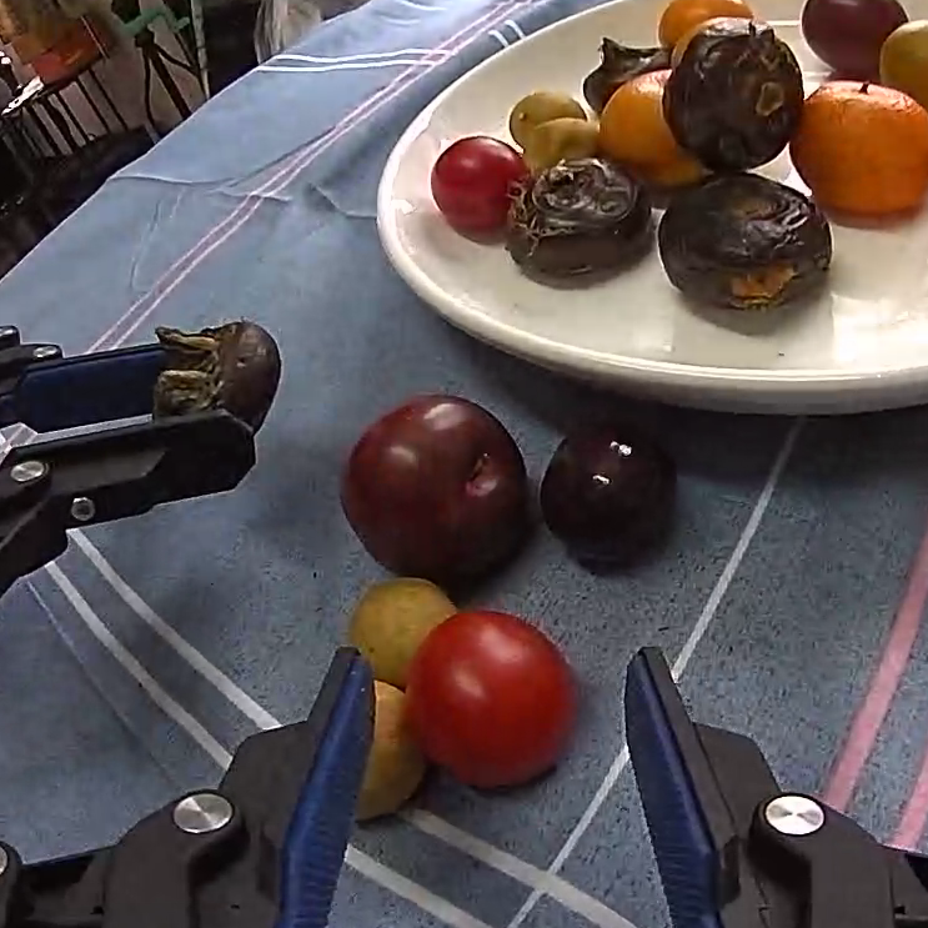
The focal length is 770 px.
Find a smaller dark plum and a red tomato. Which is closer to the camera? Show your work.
Smaller dark plum: at (608, 493), depth: about 14.6 cm
Red tomato: at (492, 696), depth: about 12.3 cm
Depths: 12.3 < 14.6
Closer to the camera: red tomato
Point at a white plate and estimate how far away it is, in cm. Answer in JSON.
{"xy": [808, 375], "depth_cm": 12.9}
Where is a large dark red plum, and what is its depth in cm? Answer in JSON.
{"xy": [436, 487], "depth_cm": 14.7}
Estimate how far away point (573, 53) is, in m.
0.289
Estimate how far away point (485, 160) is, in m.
0.221
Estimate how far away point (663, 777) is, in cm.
9.3
